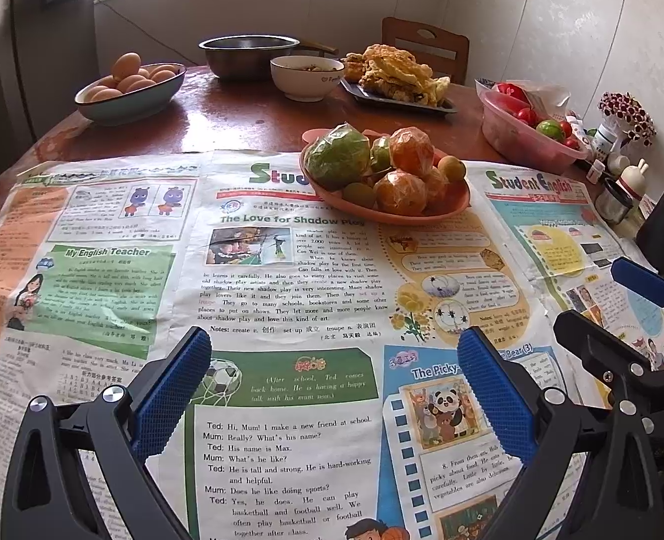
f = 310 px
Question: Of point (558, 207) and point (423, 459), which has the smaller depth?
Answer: point (423, 459)

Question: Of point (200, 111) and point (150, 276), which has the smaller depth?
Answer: point (150, 276)

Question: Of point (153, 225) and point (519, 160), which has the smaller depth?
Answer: point (153, 225)

